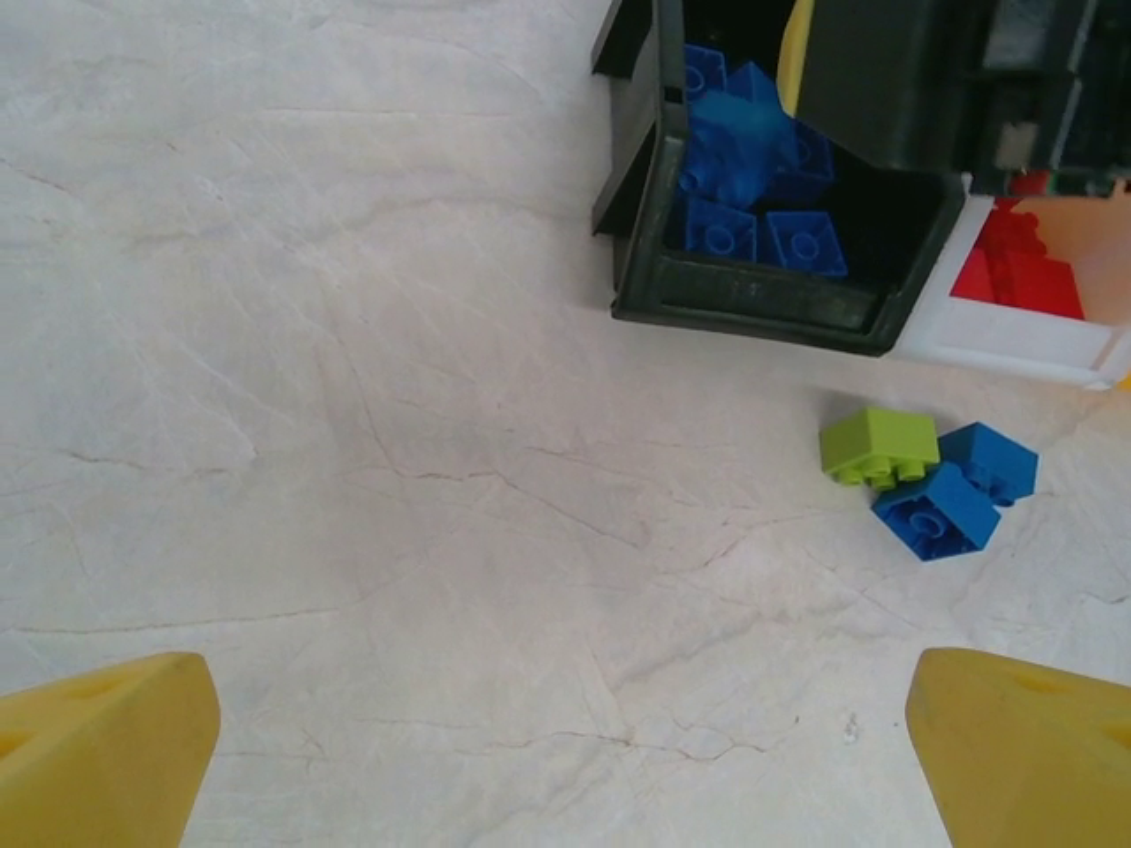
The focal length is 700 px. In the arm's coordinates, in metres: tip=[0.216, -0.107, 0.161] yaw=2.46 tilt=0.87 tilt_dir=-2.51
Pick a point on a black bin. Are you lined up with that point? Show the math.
Black bin: at (893, 216)
Where the gripper would land, going straight down: (423, 696)
Gap right in the image ≈ 0.164 m
Gap up in the image ≈ 0.176 m
Image right, in the arm's axes = (cos(yaw), sin(yaw)) = (cos(2.46), sin(2.46)) = (-0.777, 0.630)
Image up, in the arm's axes = (-sin(yaw), cos(yaw)) = (-0.630, -0.777)
Move = gap right × image right + gap up × image up = 0.164 × (-0.777, 0.630) + 0.176 × (-0.630, -0.777) = (-0.238, -0.033) m
Goal = tip + move = (0.216, -0.107) + (-0.238, -0.033) = (-0.022, -0.140) m
Length of the move = √((-0.238)² + (-0.033)²) = 0.240 m
Lined up (within 0.02 m)? 0.240 ≥ 0.02, so no
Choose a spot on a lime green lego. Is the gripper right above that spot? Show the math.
Lime green lego: at (886, 449)
Where the gripper would land, going straight down: (423, 696)
Gap right in the image ≈ 0.164 m
Gap up in the image ≈ 0.087 m
Image right, in the arm's axes = (cos(yaw), sin(yaw)) = (cos(2.46), sin(2.46)) = (-0.777, 0.630)
Image up, in the arm's axes = (-sin(yaw), cos(yaw)) = (-0.630, -0.777)
Move = gap right × image right + gap up × image up = 0.164 × (-0.777, 0.630) + 0.087 × (-0.630, -0.777) = (-0.182, 0.036) m
Goal = tip + move = (0.216, -0.107) + (-0.182, 0.036) = (0.034, -0.071) m
Length of the move = √((-0.182)² + 0.036²) = 0.186 m
Lined up (within 0.02 m)? 0.186 ≥ 0.02, so no
